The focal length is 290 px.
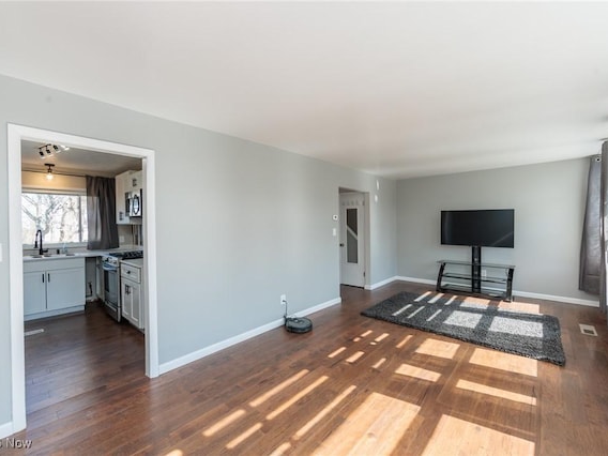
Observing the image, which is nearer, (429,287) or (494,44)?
(494,44)

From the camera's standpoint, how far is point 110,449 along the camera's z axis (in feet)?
6.25

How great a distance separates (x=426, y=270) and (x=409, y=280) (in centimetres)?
48

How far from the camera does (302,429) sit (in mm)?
2022

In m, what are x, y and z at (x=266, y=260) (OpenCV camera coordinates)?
(-0.49, 0.43, 3.86)

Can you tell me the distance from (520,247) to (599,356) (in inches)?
107

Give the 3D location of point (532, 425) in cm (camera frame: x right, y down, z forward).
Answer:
(159, 138, 197)

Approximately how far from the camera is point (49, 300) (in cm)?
453

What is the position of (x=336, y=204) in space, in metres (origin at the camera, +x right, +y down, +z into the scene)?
(0.57, -0.40, 5.02)

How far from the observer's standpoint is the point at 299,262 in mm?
4353

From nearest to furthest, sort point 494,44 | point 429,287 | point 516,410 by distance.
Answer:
point 494,44
point 516,410
point 429,287

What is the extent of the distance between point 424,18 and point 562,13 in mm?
681

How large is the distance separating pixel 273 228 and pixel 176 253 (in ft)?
4.39

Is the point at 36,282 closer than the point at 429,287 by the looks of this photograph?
Yes

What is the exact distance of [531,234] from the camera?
5139mm

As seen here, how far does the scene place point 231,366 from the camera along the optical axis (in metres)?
2.96

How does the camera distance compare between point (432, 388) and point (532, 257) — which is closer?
point (432, 388)

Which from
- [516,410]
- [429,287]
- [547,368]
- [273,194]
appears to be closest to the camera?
[516,410]

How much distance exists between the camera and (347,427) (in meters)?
2.03

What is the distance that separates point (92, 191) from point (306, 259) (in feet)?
13.7

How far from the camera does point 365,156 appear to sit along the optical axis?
447 cm

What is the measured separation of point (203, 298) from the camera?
3198 millimetres

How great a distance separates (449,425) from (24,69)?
12.2 feet
